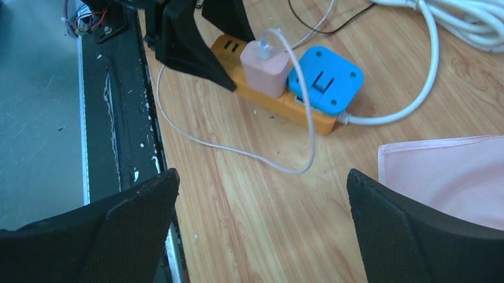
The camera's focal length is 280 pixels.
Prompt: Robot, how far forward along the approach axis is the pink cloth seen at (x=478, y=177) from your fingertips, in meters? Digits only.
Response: 0.053

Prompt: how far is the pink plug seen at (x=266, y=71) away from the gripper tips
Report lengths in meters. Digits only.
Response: 0.128

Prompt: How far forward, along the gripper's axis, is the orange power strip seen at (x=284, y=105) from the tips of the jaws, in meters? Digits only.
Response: 0.129

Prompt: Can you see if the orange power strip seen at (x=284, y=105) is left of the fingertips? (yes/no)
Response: No.

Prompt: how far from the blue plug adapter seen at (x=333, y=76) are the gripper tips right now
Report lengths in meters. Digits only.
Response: 0.150

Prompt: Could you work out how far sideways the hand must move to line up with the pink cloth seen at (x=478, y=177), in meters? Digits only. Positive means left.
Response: -0.188

